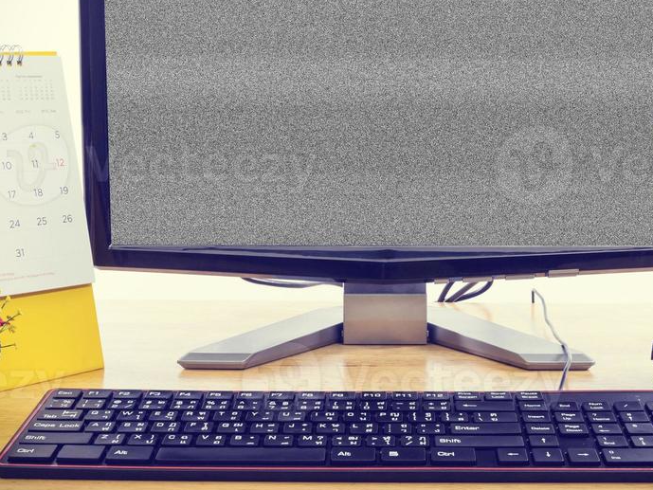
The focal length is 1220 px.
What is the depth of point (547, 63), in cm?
86.1
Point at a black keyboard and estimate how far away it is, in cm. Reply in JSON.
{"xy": [373, 439], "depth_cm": 69.3}
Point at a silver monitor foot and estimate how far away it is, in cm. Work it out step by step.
Position in the image: (382, 330)
Edge pixels: (178, 360), (589, 357)
Apparent size = √((589 - 178)² + (360 - 357)²) = 411 px
True size ≈ 31.0 cm
Distance from the camera = focal length · true size / apparent size = 1220 · 31.0 / 411 = 92.0 cm
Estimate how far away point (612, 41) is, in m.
0.862
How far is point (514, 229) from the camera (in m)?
0.881
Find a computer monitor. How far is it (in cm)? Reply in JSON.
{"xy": [386, 77], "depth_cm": 86.1}
